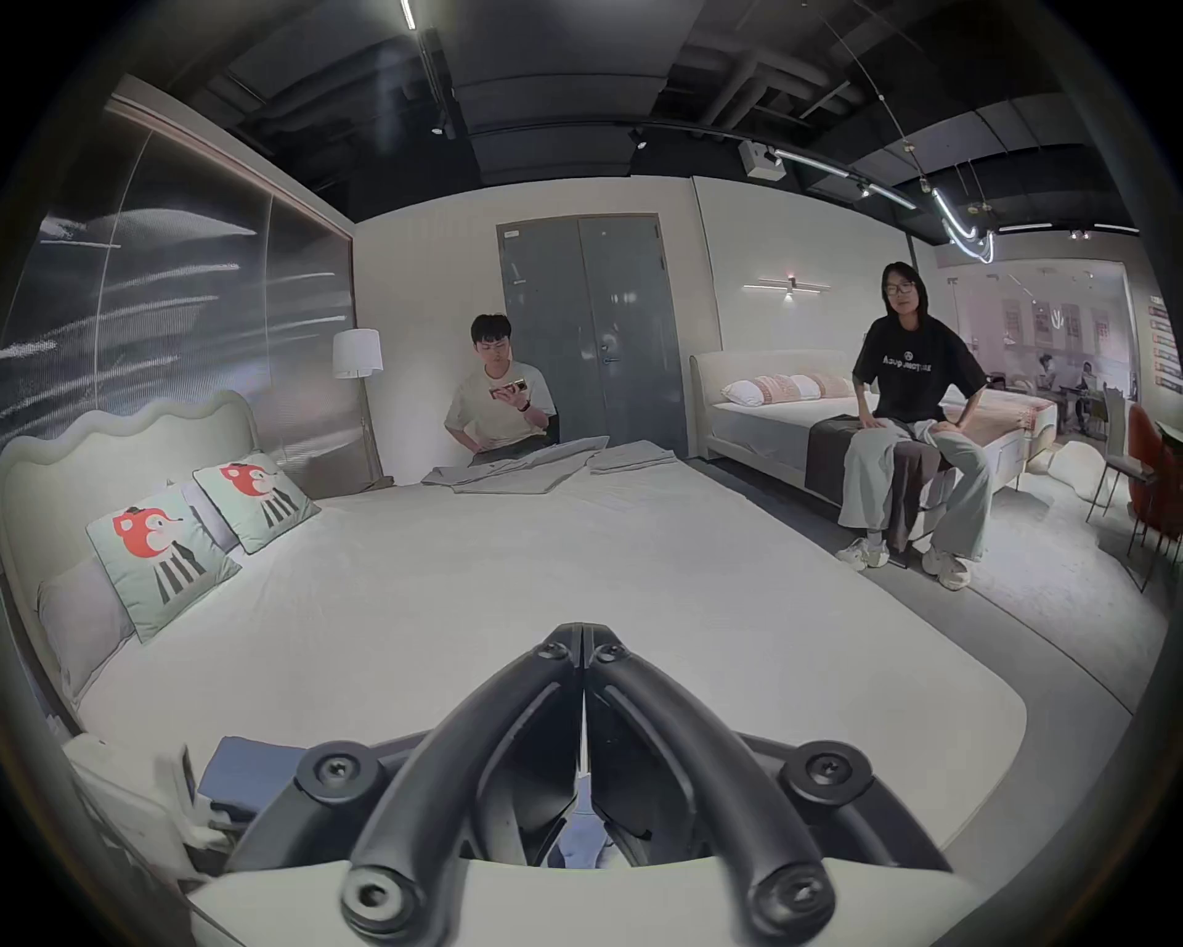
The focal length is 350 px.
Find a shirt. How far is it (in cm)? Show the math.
Location: (499, 425)
Edge pixels: (483, 366), (509, 444)
Size in pixels = √((509 − 483)² + (444 − 366)²) = 82 px
Physical size ≈ 42.8 cm
Depth = focal length × physical size / size in pixels = 350 × 42.8 / 82 = 182.7 cm
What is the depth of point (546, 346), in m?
2.811
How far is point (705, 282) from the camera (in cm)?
281.7
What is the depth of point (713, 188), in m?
2.562
